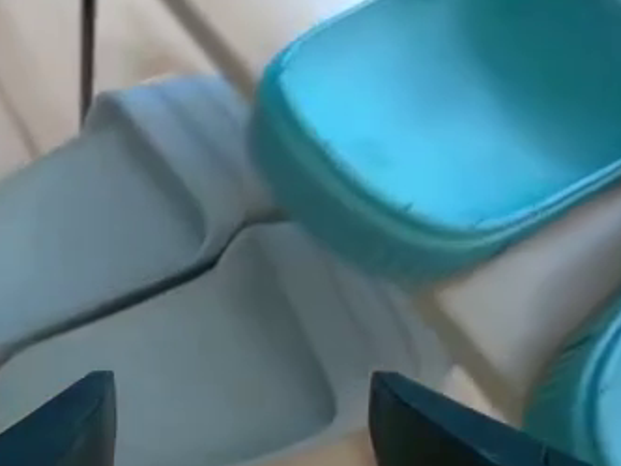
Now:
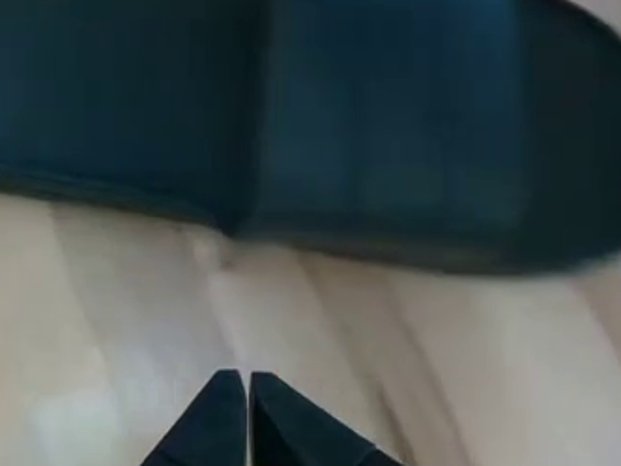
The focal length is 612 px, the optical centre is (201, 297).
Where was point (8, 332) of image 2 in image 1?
out of view
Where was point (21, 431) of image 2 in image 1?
out of view
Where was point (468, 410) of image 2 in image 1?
out of view
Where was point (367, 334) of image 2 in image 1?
out of view
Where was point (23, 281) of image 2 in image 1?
out of view
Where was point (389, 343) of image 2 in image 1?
out of view
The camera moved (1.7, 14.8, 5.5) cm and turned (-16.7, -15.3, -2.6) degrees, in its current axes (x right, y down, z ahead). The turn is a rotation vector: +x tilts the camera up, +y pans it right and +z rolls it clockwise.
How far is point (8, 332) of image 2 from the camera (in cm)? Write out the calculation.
Same point in image 1: out of view, so can't triangulate
Depth by eye ≈ 20.9 cm
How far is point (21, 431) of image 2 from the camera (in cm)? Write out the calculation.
Same point in image 1: out of view, so can't triangulate
Depth by eye ≈ 20.3 cm
